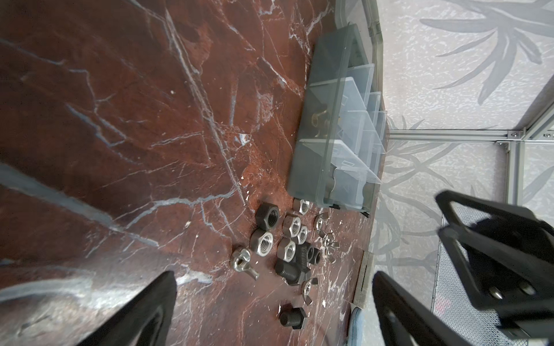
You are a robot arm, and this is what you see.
In the photo, does the shiny silver hex nut at (291, 224) sit to the right or to the left of the fingertips? Right
Is the dark hex nut at (268, 210) out of reach for the gripper fingertips if they can only go 5 centimetres in a straight line? Return a boolean. True
Is a 20 centimetres forward movement of the gripper going to overshoot the shiny silver hex nut at (291, 224) with the fingertips? Return a boolean. True
